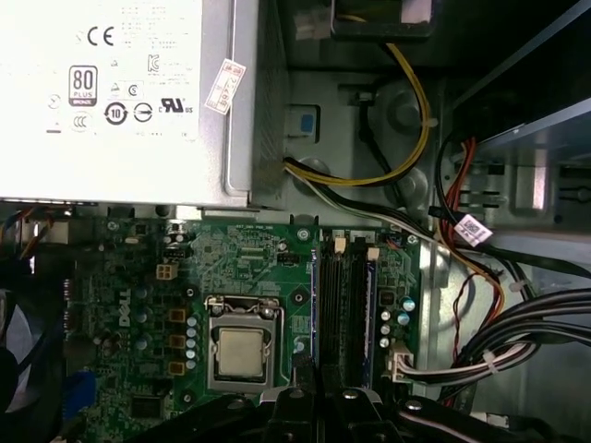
(1) What's the distance from my viewpoint to the spot at pixel 427,95?
(a) 0.52 m (b) 0.25 m
Solution: b
(2) What's the distance from my viewpoint to the spot at pixel 138,111?
(a) 0.11 m (b) 0.23 m
Solution: a
(3) What's the distance from my viewpoint to the spot at pixel 232,403?
(a) 0.18 m (b) 0.10 m
Solution: b
(4) What's the distance from my viewpoint to the spot at pixel 165,357?
(a) 0.15 m (b) 0.09 m (c) 0.44 m (d) 0.25 m
Solution: d
(5) What's the distance from my viewpoint to the spot at pixel 509,245?
(a) 0.08 m (b) 0.16 m
Solution: b
(6) What's the distance from my viewpoint to the spot at pixel 254,53?
(a) 0.06 m (b) 0.11 m
Solution: b
